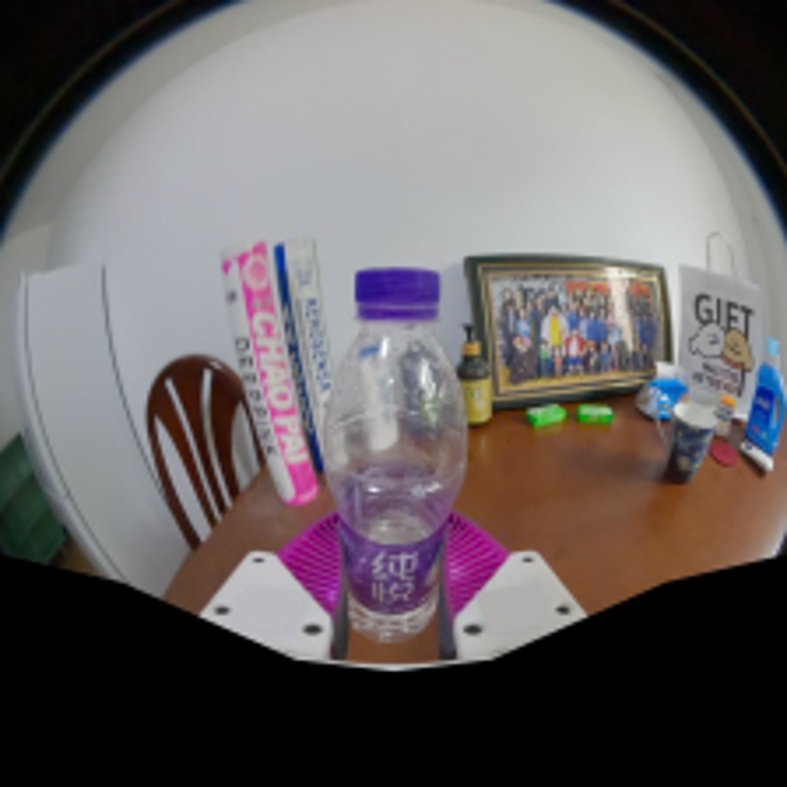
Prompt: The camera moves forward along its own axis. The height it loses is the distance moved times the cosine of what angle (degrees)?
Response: 70°.

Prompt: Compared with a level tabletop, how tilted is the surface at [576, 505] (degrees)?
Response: 0°.

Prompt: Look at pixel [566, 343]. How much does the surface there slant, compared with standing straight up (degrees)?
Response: 11°.

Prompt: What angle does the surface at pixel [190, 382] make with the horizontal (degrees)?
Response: 79°.

